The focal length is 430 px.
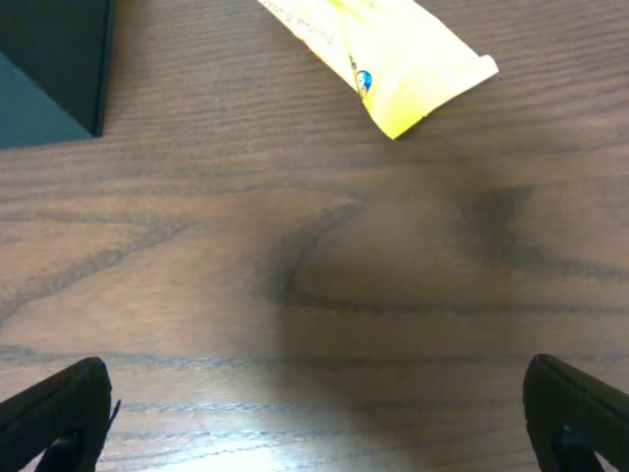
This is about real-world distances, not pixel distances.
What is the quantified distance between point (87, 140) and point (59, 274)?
0.232 ft

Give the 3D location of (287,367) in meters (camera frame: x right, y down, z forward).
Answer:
(-0.011, 0.055, 0.178)

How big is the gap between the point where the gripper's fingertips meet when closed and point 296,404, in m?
0.086

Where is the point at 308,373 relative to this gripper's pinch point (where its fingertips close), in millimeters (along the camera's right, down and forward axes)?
(-1, 22, 82)

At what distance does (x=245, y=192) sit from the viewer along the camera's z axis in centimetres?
20.3

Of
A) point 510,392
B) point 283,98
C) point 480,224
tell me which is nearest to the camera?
point 510,392

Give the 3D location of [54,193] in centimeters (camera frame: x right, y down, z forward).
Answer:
(-13.0, -2.1, 21.1)

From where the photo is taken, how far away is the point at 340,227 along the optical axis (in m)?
0.195

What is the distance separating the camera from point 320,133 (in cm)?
21.0

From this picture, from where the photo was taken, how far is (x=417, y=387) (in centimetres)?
17.2

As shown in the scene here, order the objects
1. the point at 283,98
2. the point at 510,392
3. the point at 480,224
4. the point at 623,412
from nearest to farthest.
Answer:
the point at 623,412, the point at 510,392, the point at 480,224, the point at 283,98

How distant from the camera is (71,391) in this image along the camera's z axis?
0.278 ft

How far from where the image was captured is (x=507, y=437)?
6.48 inches

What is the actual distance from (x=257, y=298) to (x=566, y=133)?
0.163 m

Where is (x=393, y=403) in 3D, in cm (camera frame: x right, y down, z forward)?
(3.2, 6.7, 17.1)

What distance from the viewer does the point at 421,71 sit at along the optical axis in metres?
0.187

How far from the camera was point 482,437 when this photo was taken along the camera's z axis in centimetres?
16.5

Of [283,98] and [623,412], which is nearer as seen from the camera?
[623,412]

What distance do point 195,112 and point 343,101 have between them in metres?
0.076

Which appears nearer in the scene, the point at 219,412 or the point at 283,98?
the point at 219,412

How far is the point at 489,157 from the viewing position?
19.9cm

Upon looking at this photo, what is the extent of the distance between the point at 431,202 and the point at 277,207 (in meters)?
0.071

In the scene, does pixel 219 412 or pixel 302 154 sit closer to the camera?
pixel 219 412

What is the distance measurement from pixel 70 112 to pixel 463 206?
0.188m

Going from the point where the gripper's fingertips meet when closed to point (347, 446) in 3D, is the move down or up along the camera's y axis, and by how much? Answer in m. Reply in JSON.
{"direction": "down", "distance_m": 0.049}

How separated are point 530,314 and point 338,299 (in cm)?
8.0

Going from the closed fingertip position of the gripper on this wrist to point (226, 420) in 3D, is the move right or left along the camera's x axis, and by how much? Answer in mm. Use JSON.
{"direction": "left", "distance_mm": 35}
